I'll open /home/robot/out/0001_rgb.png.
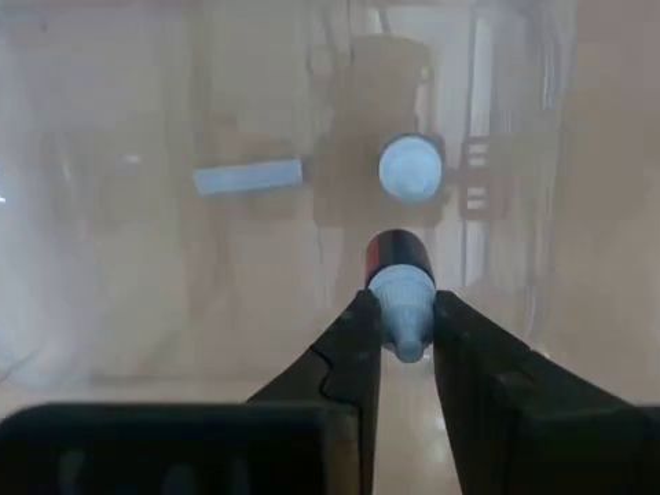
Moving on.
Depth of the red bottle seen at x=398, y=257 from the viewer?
4.4 in.

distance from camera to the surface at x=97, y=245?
6.8 in.

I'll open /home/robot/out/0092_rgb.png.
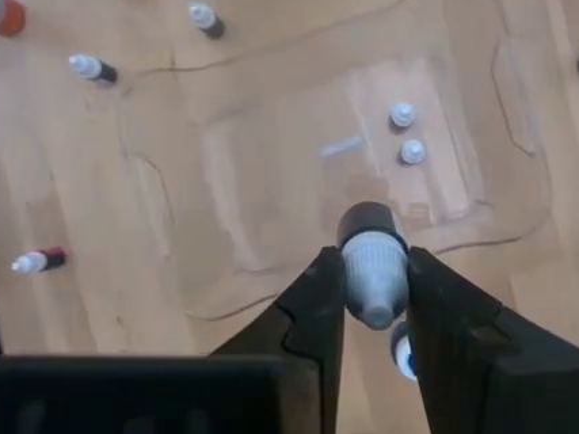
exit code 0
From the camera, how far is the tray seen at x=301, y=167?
15.1 in.

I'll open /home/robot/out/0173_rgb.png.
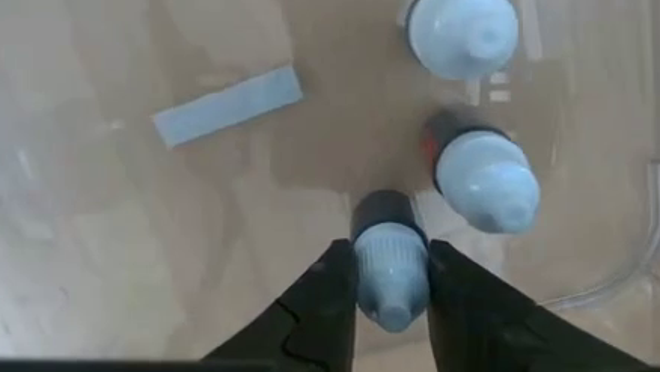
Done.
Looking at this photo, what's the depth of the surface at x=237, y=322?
5.8 in.

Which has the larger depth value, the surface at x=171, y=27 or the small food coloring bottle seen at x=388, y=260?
The surface at x=171, y=27.

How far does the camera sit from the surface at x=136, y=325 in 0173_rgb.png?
5.8 in.

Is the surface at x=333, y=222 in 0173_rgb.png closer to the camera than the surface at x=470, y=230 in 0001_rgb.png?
Yes.

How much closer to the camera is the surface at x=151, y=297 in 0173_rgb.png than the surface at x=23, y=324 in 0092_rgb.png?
11.5 in.

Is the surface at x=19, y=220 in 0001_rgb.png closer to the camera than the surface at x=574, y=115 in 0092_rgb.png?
Yes.

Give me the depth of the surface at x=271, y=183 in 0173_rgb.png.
5.2 in.

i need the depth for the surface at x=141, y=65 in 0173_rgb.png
4.8 in.

